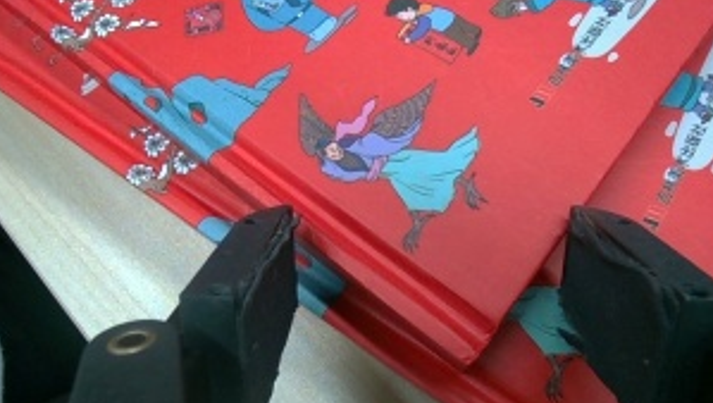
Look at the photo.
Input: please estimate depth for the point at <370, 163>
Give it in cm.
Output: 10 cm
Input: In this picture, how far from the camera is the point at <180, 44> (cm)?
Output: 13 cm
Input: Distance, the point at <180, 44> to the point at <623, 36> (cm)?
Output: 10 cm
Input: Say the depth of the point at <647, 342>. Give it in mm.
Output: 66 mm
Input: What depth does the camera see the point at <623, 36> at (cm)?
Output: 10 cm
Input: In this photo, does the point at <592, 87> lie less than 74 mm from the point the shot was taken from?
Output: no
